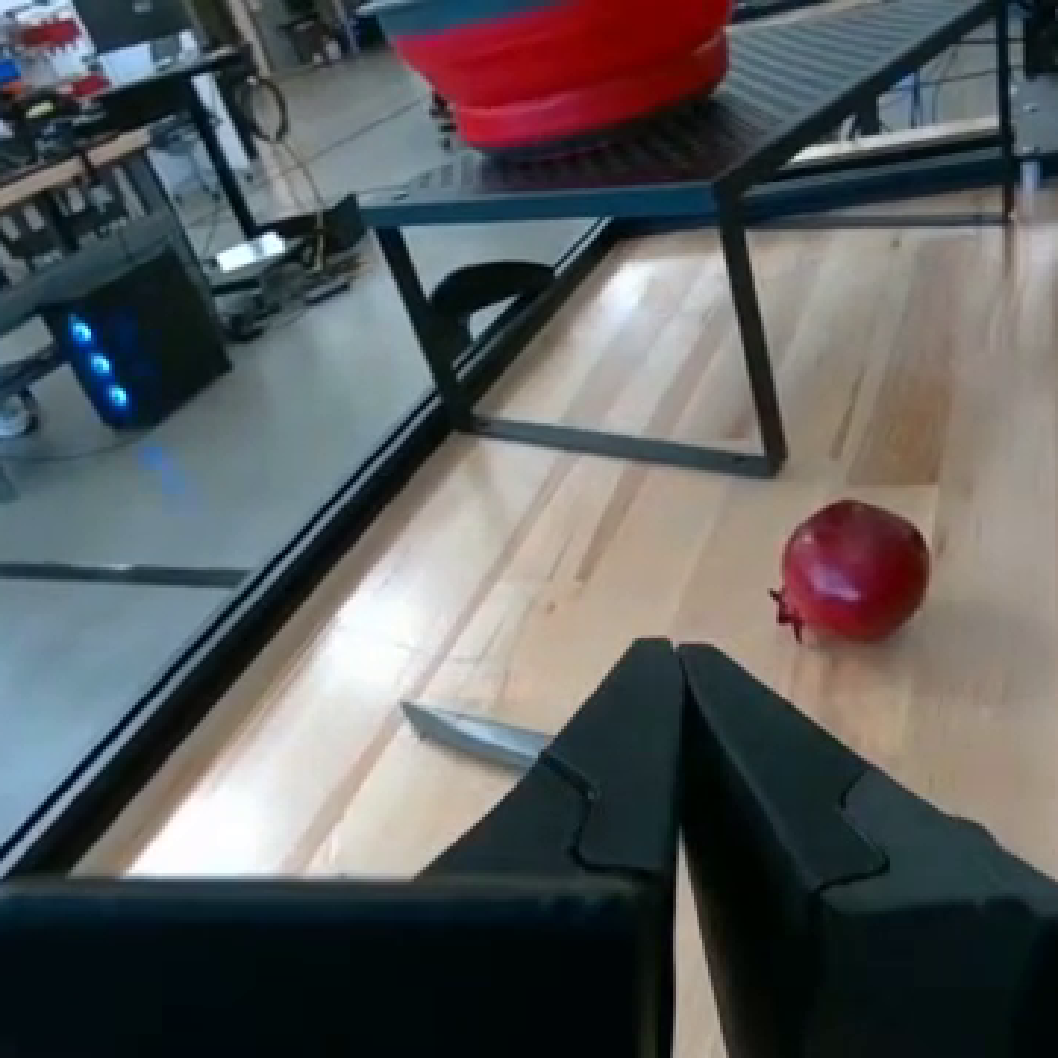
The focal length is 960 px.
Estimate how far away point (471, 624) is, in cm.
39.9
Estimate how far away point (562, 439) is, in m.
0.515
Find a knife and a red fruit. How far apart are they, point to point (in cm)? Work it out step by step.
Knife: pixel (504, 745), depth: about 33.0 cm
Red fruit: pixel (856, 556), depth: about 30.7 cm
Difference across the image: about 13.3 cm
Depth difference = 33.0 - 30.7 = 2.3 cm
Straight-line distance = sqrt(difference across the image^2 + depth difference^2) = sqrt(13.3^2 + 2.3^2) = 13.5 cm
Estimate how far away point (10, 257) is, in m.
3.300
